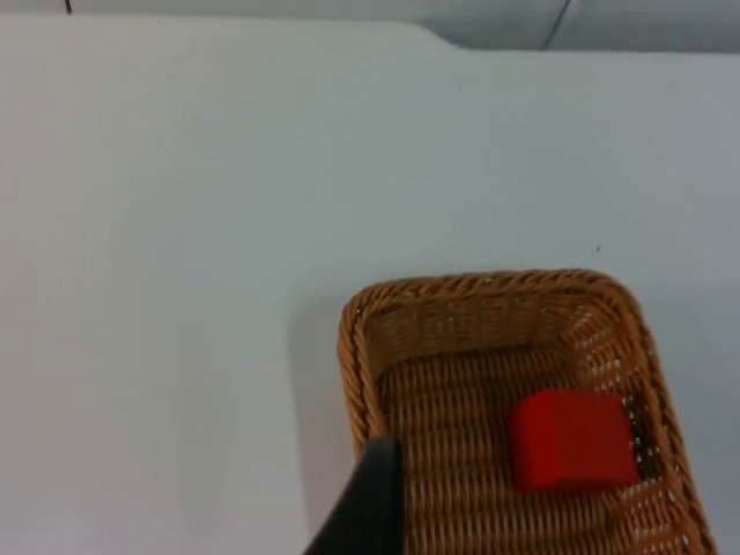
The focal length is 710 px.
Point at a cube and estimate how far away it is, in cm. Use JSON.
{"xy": [572, 439], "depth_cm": 39.9}
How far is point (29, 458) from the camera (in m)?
0.414
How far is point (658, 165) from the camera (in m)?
0.594
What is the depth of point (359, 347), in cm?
40.4
